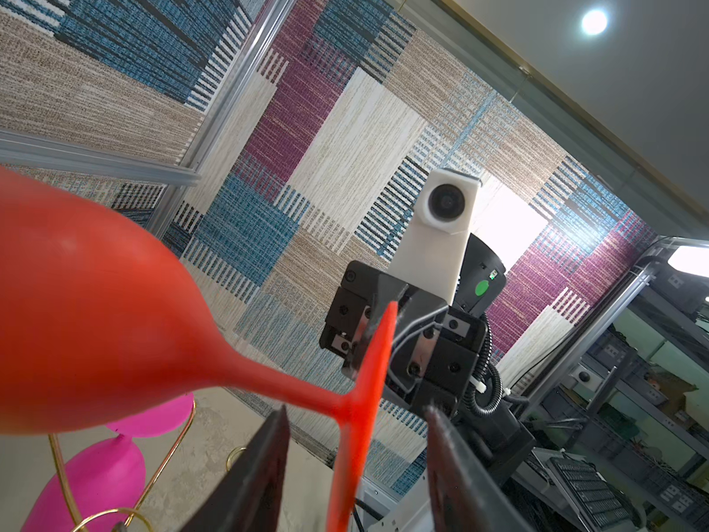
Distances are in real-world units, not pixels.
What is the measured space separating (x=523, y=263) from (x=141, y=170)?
85.8 centimetres

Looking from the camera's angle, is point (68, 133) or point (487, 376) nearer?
point (487, 376)

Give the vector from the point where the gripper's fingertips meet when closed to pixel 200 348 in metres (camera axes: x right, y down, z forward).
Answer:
(-0.054, -0.022, 0.007)

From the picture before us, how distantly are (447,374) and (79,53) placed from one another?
0.585m

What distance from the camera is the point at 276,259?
0.786 meters

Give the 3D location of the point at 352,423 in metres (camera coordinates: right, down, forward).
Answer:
(-0.001, 0.046, 0.094)

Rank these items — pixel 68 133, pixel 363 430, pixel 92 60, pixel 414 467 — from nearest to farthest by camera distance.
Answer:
1. pixel 363 430
2. pixel 92 60
3. pixel 68 133
4. pixel 414 467

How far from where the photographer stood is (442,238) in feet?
0.651

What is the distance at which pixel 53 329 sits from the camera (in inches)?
3.27

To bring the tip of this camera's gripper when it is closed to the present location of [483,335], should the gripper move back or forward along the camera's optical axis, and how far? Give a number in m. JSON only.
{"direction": "forward", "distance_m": 0.103}

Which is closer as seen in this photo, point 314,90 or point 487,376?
point 487,376

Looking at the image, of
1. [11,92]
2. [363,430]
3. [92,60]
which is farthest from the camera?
[92,60]

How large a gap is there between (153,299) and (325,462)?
35.56 inches

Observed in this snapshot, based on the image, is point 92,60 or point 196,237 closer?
point 92,60

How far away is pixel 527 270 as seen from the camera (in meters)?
0.735

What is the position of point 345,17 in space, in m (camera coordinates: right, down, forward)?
(-0.018, -0.527, 0.662)

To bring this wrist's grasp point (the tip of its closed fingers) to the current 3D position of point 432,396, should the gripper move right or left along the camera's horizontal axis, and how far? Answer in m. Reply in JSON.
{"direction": "right", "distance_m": 0.047}

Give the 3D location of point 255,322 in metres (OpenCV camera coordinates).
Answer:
(-0.271, 0.145, 0.827)

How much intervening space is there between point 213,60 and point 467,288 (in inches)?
26.31

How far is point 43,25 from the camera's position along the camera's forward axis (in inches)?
13.82

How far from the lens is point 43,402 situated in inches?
3.35

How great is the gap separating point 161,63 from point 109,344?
2.008ft

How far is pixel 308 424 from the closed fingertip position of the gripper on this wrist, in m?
0.860

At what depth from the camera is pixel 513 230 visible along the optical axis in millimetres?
714

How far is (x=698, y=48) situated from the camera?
4.410 feet

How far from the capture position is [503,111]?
657 mm
